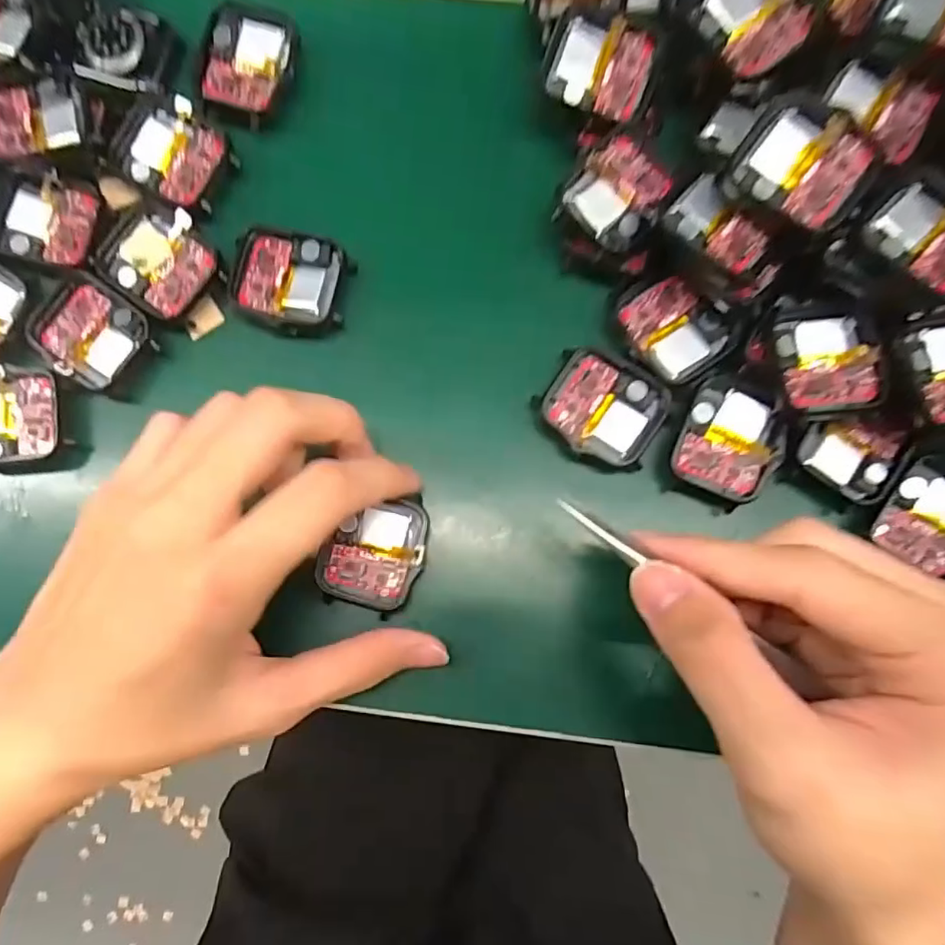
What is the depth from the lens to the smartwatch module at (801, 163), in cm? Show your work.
Edge pixels: (743, 138), (861, 197)
True size parallel to the image plane ≈ 4.5 cm
Size in pixels = √((861 − 743)² + (197 − 138)²) = 132 px
Focal length ≈ 570 px
Depth = focal length × true size / size in pixels = 570 × 4.5 / 132 = 19.4 cm
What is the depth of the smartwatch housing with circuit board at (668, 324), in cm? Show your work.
Edge pixels: (627, 289), (716, 363)
True size parallel to the image plane ≈ 4.5 cm
Size in pixels = √((716 − 627)² + (363 − 289)²) = 116 px
Depth = focal length × true size / size in pixels = 570 × 4.5 / 116 = 22.1 cm
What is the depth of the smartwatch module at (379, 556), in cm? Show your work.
Edge pixels: (382, 503), (382, 618)
True size parallel to the image plane ≈ 4.4 cm
Size in pixels = 618 − 503 = 115 px
Depth = focal length × true size / size in pixels = 570 × 4.4 / 115 = 21.8 cm
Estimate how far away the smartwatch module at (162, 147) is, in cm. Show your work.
Edge pixels: (121, 121), (226, 179)
True size parallel to the image plane ≈ 4.8 cm
Size in pixels = √((226 − 121)² + (179 − 121)²) = 120 px
Depth = focal length × true size / size in pixels = 570 × 4.8 / 120 = 22.8 cm
